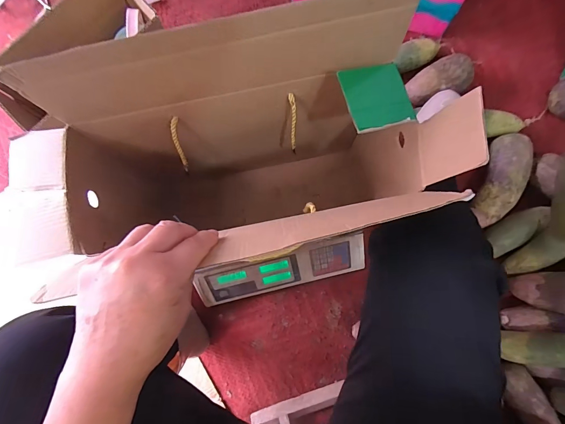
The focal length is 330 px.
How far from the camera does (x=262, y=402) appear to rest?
25.02 inches

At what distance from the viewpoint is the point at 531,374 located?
599 millimetres

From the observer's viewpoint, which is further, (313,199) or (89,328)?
(313,199)

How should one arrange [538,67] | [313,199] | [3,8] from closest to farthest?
[313,199]
[538,67]
[3,8]

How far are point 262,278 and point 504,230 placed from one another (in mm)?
476

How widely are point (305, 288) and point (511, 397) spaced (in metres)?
0.412

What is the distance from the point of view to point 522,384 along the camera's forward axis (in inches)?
22.01

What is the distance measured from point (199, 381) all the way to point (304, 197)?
0.430 m

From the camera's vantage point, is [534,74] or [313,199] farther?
[534,74]

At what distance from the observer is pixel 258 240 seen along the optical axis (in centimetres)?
26.2

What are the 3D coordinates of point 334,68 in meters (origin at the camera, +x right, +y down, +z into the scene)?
(0.052, -0.143, 0.346)

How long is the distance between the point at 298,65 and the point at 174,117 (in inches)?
5.74

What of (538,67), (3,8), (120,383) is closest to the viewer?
(120,383)

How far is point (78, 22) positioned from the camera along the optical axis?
52.2 cm

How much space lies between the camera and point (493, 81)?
0.744 metres

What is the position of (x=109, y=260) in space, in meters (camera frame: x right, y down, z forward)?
(-0.114, 0.033, 0.210)

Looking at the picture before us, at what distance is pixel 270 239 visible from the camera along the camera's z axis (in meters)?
0.257

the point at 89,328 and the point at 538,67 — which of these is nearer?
the point at 89,328

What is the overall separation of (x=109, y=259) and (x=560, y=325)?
73.8 cm

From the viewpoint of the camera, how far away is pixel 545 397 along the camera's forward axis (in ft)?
1.803

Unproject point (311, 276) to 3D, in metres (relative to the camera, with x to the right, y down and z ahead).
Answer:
(0.057, 0.134, 0.656)

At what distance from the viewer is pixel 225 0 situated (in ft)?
2.591

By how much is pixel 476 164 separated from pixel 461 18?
662 millimetres
